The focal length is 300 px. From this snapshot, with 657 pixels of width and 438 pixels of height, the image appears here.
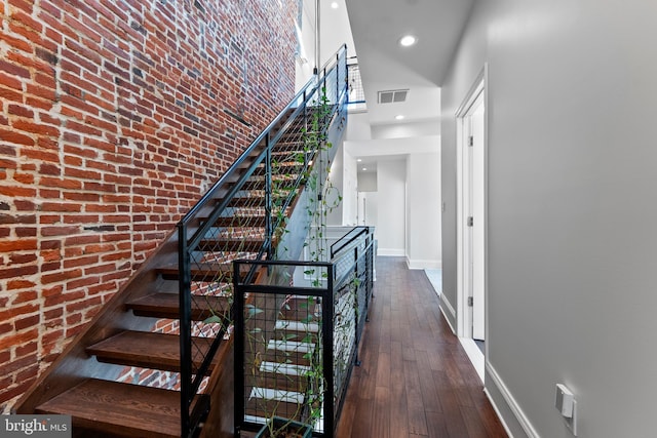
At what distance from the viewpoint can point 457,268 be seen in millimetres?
2902

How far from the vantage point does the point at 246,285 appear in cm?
156

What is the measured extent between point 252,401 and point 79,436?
0.85 meters

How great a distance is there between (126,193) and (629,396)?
2.66 metres

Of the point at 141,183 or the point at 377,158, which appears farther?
the point at 377,158

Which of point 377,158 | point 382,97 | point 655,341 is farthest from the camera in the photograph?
point 377,158

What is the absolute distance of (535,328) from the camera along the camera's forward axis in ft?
4.53

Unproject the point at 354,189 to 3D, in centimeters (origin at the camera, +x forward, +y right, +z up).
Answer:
(795, 71, 80)

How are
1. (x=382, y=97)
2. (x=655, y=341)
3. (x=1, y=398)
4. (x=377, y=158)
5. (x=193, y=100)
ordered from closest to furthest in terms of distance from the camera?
1. (x=655, y=341)
2. (x=1, y=398)
3. (x=193, y=100)
4. (x=382, y=97)
5. (x=377, y=158)

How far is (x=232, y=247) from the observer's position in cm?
252

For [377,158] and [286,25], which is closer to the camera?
[286,25]

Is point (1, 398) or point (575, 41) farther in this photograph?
point (1, 398)

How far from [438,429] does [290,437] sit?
91 cm

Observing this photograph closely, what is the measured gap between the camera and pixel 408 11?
2.38m

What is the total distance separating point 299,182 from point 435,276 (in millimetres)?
4178

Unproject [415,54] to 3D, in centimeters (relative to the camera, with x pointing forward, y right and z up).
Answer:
(306, 90, 170)

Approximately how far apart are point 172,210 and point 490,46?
2.65 meters

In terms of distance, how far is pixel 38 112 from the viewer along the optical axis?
1.53m

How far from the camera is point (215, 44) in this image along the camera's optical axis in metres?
2.97

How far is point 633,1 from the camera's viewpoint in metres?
0.82

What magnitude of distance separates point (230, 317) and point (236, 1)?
353 cm

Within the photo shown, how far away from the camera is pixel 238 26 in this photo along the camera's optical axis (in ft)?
11.2

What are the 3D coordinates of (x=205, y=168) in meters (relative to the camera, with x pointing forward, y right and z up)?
(2.89, -1.20, 0.49)
